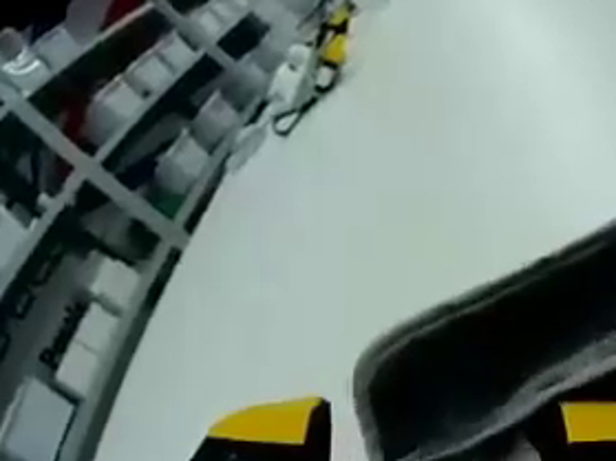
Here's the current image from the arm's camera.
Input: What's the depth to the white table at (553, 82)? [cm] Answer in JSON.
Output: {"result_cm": 24.2}
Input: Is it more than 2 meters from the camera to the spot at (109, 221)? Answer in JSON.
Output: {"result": true}
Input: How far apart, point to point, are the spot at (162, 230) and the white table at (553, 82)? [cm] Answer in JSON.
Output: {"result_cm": 225.5}
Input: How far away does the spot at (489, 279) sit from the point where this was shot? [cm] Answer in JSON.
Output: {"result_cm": 19.8}
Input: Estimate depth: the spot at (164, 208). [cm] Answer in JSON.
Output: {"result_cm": 284.0}
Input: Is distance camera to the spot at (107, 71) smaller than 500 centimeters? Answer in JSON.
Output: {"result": true}
